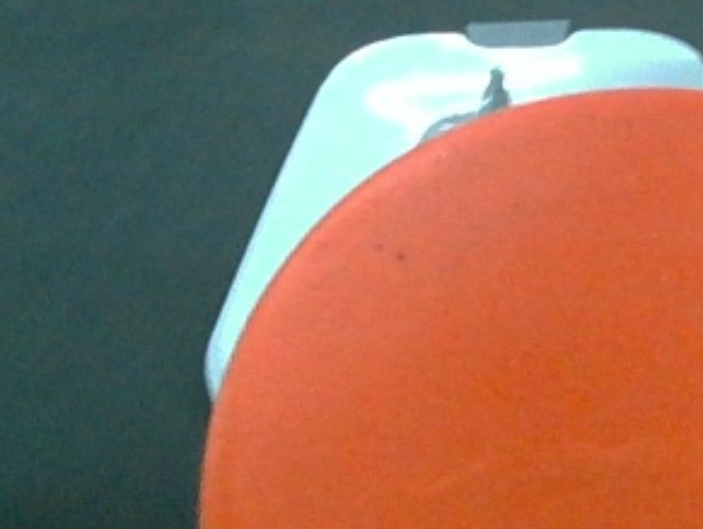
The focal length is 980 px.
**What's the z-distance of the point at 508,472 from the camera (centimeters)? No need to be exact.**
7

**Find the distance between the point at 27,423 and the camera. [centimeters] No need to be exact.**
43

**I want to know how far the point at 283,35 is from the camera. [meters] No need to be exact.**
0.70

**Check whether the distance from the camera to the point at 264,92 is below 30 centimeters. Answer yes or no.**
no

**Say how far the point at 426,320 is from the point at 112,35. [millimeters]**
712

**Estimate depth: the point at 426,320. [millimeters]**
71

